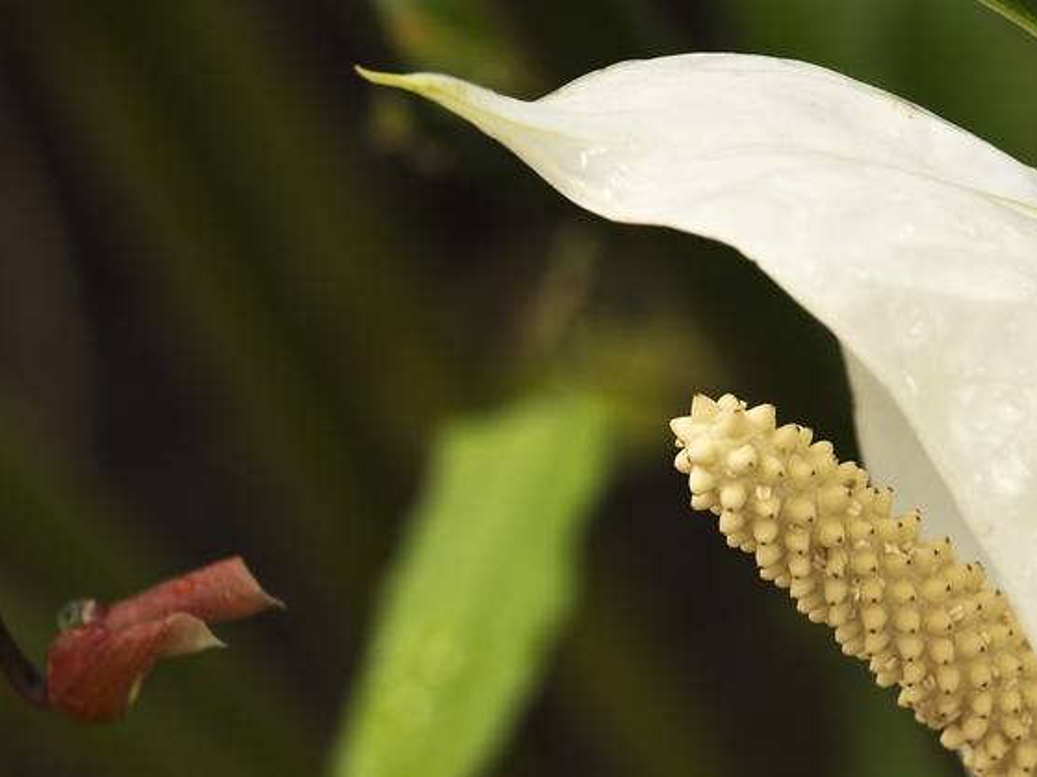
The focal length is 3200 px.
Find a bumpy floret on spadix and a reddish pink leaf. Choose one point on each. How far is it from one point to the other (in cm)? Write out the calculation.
Bumpy floret on spadix: at (896, 611), depth ≈ 27.4 cm
Reddish pink leaf: at (143, 636), depth ≈ 27.0 cm
Gap across the image ≈ 6.4 cm
Depth gap = 27.4 - 27.0 = 0.4 cm
Distance = sqrt(gap across the image^2 + depth gap^2) = sqrt(6.4^2 + 0.4^2) = 6.4 cm
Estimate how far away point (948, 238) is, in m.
0.259
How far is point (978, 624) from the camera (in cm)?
27.8
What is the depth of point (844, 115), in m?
0.265
